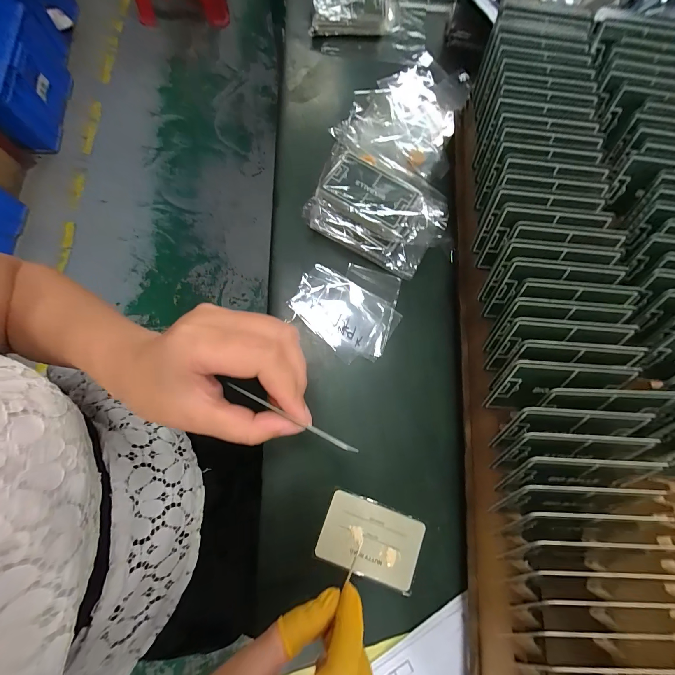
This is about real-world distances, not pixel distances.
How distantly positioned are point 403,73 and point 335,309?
1.039 ft

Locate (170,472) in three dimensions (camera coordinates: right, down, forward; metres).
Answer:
(-0.185, 0.149, 0.324)

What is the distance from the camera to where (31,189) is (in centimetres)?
114.7

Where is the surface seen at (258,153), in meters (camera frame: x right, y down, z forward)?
(-0.334, -0.774, 1.236)

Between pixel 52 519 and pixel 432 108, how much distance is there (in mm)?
531

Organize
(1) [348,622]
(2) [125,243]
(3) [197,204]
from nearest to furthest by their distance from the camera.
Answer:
(1) [348,622], (2) [125,243], (3) [197,204]

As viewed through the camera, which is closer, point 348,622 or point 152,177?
point 348,622

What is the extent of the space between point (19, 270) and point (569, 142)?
0.464 m

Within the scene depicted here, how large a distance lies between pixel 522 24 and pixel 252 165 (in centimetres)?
119.1

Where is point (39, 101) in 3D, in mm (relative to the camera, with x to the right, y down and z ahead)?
(-1111, -881, 1096)

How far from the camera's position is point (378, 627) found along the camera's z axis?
0.788 ft

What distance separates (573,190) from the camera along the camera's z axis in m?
0.217

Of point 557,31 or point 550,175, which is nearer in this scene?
point 550,175

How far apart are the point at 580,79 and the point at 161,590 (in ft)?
2.007

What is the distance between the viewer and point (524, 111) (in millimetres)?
228

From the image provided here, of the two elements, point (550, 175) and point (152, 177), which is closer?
point (550, 175)

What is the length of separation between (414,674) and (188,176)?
58.95 inches

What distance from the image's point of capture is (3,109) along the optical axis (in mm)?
973

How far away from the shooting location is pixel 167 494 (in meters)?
0.315

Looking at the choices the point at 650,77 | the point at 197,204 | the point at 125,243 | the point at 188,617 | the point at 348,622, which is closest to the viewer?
the point at 348,622

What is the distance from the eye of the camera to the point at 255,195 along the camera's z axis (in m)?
1.218

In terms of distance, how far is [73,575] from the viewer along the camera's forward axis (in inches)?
7.44

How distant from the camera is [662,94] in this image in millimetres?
244
